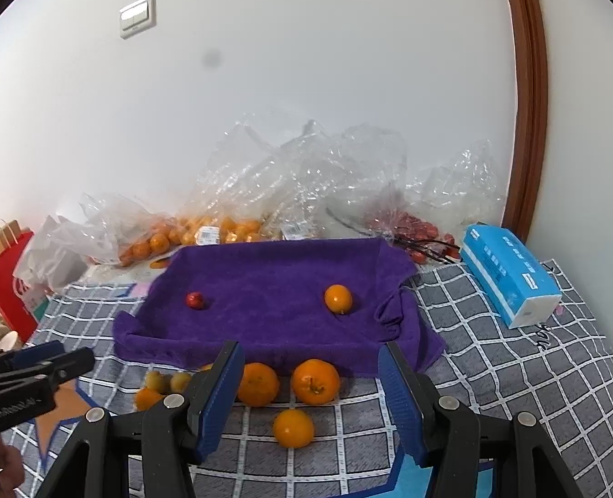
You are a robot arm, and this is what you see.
### Estimate the distance between the camera and the spot at pixel (455, 191). Measure in inches. Use a full sentence.
The distance between the lens and the spot at pixel (455, 191) is 17.7 in.

### Report the depth value at the spot at pixel (144, 98). Measure in inches. Use a full sentence.
The depth at the spot at pixel (144, 98) is 17.7 in.

### Camera distance of the spot at pixel (402, 466)? Measure in inches. Use a full sentence.
In this image, the depth of the spot at pixel (402, 466) is roughly 6.6 in.

### Could you work out the distance between the spot at pixel (309, 359) and the spot at pixel (470, 239)? Measure in inches. Use a full sentence.
The direct distance between the spot at pixel (309, 359) and the spot at pixel (470, 239) works out to 11.3 in.

### Range to the spot at pixel (470, 239)? Measure in inches. Use a full sentence.
The spot at pixel (470, 239) lies at roughly 14.2 in from the camera.

### I'm wondering how far the spot at pixel (455, 191) is from the spot at pixel (255, 382). Measure in inches. Use a full sentence.
Measured point to point, the spot at pixel (255, 382) and the spot at pixel (455, 191) are 17.5 in apart.

### What depth does the camera see the spot at pixel (309, 359) at? Measure in inches. Use a full sentence.
The depth of the spot at pixel (309, 359) is 9.9 in.

